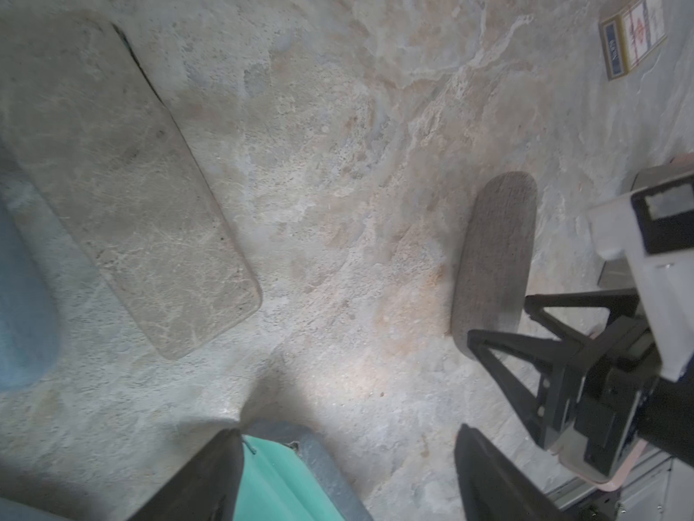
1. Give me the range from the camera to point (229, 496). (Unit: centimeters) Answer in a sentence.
Looking through the camera, point (229, 496) is about 8cm away.
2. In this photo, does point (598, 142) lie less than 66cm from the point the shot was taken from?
yes
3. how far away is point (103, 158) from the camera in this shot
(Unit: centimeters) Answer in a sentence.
From the lens, point (103, 158) is about 15cm away.
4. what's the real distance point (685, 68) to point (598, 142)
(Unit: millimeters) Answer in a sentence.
A string stretched from point (685, 68) to point (598, 142) would measure 213mm.
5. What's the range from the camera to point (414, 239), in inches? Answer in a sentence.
Point (414, 239) is at a depth of 10in.
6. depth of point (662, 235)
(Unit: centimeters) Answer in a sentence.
Point (662, 235) lies at roughly 14cm from the camera.
